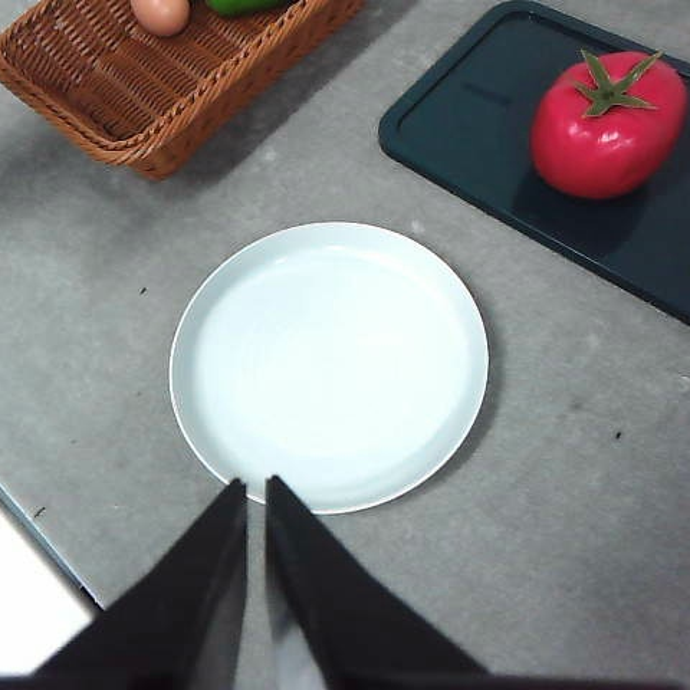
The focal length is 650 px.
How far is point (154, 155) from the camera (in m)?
0.45
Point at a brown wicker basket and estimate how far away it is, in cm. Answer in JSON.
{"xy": [137, 97], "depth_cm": 52.2}
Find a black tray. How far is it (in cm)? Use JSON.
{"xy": [457, 128], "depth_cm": 44.4}
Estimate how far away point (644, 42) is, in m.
0.45
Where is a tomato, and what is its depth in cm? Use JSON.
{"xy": [607, 125], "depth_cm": 35.0}
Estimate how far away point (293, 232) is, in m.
0.42
